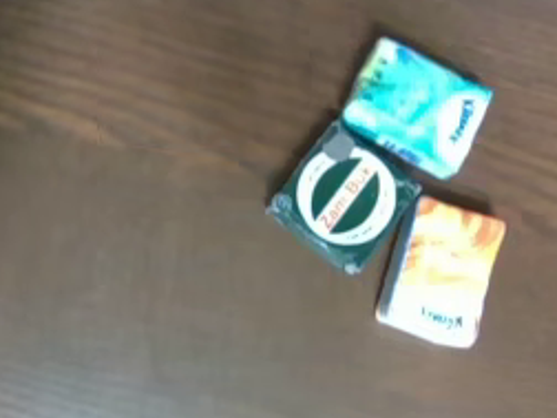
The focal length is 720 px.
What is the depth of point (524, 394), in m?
0.427
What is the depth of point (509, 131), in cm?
44.0
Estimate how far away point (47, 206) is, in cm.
41.3
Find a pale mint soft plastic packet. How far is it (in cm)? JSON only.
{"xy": [418, 107], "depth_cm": 40.1}
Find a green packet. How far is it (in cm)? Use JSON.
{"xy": [350, 193], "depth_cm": 40.1}
